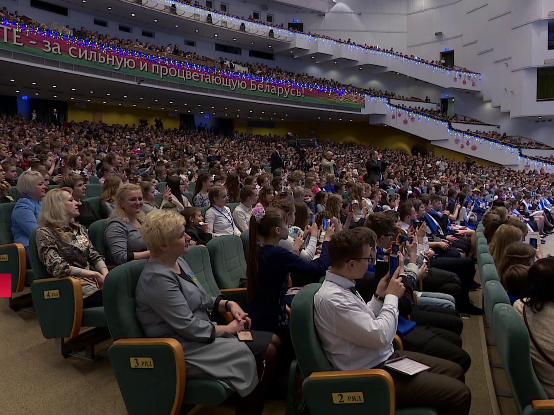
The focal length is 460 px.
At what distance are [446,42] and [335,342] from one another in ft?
96.6

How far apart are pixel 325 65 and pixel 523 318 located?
27041 millimetres

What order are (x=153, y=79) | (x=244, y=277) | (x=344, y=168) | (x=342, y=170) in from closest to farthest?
1. (x=244, y=277)
2. (x=342, y=170)
3. (x=344, y=168)
4. (x=153, y=79)

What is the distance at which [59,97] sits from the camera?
19.3m

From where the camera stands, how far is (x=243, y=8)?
25.9 metres

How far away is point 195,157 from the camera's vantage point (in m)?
11.8

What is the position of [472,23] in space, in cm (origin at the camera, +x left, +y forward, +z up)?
(-1110, 2586, 1045)

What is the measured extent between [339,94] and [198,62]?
8126 mm

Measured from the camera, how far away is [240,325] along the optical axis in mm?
2174

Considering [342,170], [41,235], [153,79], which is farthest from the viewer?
[153,79]

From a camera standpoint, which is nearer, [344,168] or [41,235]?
[41,235]

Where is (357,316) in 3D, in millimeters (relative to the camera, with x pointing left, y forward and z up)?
(-319, 1811, -432)

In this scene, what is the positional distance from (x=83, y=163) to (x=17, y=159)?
54.2 inches

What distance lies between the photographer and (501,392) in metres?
2.65

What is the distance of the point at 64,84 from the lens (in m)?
16.4

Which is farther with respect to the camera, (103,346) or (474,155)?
(474,155)

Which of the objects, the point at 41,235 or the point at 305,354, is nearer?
the point at 305,354

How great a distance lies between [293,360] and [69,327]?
1339 millimetres

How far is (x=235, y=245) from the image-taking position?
3.34 metres

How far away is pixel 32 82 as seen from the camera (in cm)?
1611

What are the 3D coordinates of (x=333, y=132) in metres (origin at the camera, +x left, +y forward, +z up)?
(-3.54, 28.71, 4.73)

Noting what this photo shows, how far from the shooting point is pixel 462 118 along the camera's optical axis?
26504 millimetres

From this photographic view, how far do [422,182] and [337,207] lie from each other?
9385 mm
